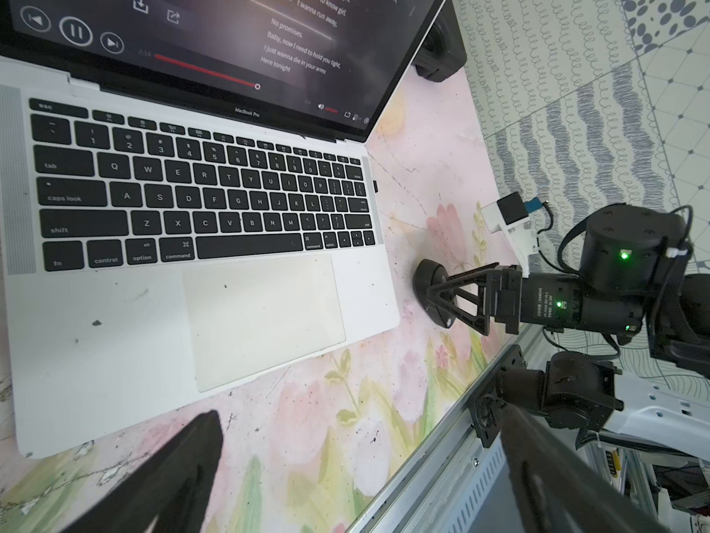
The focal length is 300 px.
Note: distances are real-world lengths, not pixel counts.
Pixel (383, 377) and pixel (645, 422) are 0.312m apart.
Pixel (645, 422) has a depth from the camera of 0.345m.
In the real scene, pixel (674, 23) and pixel (30, 163) are separated by 0.847m, point to point.
With pixel (30, 163) set to zero depth, pixel (391, 237) sits at 0.211m.
Weighing pixel (674, 23) against pixel (383, 377) for camera distance, the nearer is pixel (383, 377).
The depth of pixel (34, 109) is 0.184m.
Pixel (651, 300) has a depth from the camera of 0.272m.
